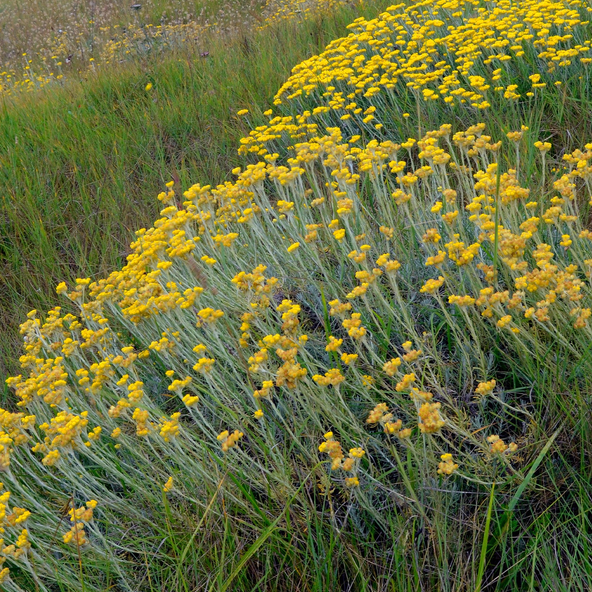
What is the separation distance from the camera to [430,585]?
5.50 feet

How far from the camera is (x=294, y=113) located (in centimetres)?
488

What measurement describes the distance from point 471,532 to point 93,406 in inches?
68.5

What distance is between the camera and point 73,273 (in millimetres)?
4157

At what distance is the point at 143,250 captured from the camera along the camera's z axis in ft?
9.66

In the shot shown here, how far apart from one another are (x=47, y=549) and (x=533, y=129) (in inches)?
126

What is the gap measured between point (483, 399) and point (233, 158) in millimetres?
3214

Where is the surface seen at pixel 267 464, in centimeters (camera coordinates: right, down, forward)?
(-10, 57, 212)

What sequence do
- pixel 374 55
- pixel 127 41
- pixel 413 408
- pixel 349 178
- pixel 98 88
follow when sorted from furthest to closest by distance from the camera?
1. pixel 127 41
2. pixel 98 88
3. pixel 374 55
4. pixel 349 178
5. pixel 413 408

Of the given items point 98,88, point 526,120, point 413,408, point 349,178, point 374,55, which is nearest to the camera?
point 413,408

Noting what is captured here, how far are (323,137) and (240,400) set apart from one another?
4.79ft

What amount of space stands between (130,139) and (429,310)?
3.47m

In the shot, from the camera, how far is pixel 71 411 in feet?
8.14

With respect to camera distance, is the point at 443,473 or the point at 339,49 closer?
the point at 443,473

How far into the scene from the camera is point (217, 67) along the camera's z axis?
582 cm

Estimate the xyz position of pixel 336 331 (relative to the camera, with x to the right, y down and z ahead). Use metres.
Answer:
(0.17, 0.15, 2.66)

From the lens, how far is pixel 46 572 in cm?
205

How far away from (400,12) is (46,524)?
500cm

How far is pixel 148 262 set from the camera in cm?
290

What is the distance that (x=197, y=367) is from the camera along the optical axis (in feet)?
6.86

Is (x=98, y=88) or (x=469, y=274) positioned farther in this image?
(x=98, y=88)

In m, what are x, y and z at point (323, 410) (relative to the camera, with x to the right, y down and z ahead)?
(0.09, 0.38, 2.07)

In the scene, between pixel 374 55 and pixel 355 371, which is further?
pixel 374 55
